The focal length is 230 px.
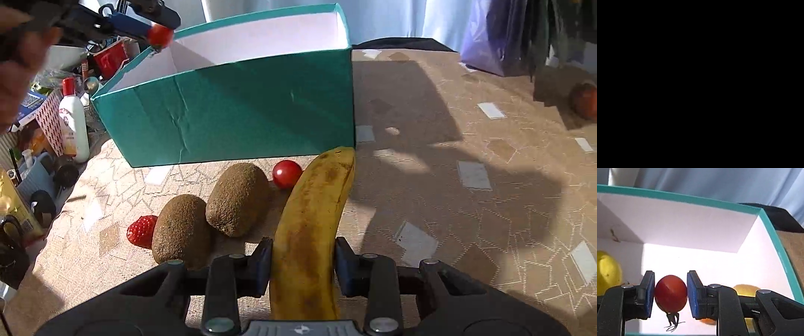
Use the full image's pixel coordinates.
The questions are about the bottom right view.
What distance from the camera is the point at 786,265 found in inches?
11.40

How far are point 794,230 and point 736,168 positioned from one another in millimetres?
241

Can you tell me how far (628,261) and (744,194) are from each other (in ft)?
1.25

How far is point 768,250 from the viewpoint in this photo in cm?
33.6

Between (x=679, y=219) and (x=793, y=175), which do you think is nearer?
(x=679, y=219)

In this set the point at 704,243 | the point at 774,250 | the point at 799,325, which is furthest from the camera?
the point at 704,243

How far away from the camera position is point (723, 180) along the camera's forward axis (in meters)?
0.54

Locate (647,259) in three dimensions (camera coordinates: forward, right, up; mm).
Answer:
(366, -86, -13)

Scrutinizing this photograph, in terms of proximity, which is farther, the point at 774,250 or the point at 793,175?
the point at 793,175

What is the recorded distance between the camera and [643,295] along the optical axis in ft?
0.34

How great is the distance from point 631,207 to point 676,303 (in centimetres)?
23.2

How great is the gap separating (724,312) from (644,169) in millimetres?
469

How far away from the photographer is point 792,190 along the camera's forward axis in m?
0.59

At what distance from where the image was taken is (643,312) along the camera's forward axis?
100mm

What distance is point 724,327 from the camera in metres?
0.07

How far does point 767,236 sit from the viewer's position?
0.34m

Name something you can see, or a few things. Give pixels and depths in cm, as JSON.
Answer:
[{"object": "red cherry tomato", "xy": [670, 291], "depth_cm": 13.7}, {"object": "orange-yellow fruit", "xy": [747, 289], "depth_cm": 31.3}, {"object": "teal box", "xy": [783, 261], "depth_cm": 29.6}, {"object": "yellow pear-like fruit", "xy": [599, 273], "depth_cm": 26.0}]

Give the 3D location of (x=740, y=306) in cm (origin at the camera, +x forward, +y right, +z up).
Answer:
(8.9, 1.6, -2.2)
